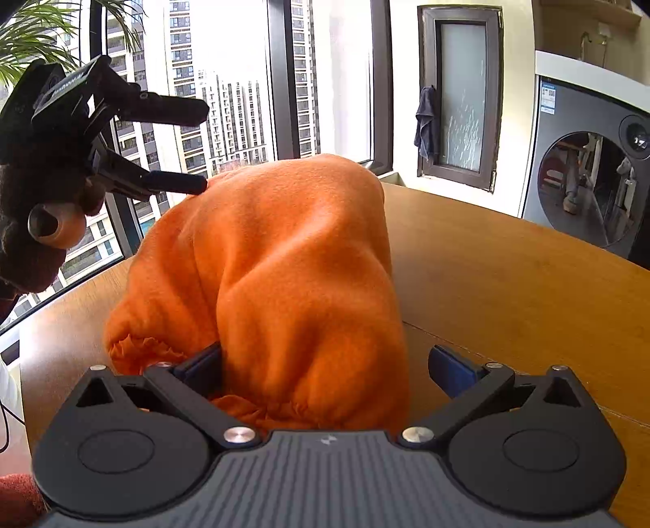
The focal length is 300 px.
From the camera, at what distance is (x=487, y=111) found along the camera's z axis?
115.0 cm

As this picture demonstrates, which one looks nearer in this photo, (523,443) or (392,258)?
(523,443)

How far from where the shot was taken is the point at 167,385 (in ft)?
0.230

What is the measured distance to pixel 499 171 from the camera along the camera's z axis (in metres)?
1.252

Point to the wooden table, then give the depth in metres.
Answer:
(508,293), 0.223 metres

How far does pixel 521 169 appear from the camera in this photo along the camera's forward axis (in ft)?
3.791

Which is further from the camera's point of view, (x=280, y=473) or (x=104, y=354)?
(x=104, y=354)

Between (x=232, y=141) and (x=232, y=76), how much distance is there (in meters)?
0.267

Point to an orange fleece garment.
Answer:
[284, 276]

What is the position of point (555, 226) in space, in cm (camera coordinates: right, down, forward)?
(105.4, -23.0, 110.6)

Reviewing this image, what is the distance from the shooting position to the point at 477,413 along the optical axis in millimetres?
62

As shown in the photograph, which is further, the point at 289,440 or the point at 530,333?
the point at 530,333

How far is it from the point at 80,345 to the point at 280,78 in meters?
1.115

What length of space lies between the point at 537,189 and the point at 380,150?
88.6 cm

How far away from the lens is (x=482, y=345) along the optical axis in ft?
0.593

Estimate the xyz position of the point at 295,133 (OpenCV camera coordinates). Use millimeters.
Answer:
(-130, -563, 1103)

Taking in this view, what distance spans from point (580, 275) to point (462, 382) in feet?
0.860

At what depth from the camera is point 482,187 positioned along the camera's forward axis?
135.9 centimetres

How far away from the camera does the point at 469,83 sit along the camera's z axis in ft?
3.750
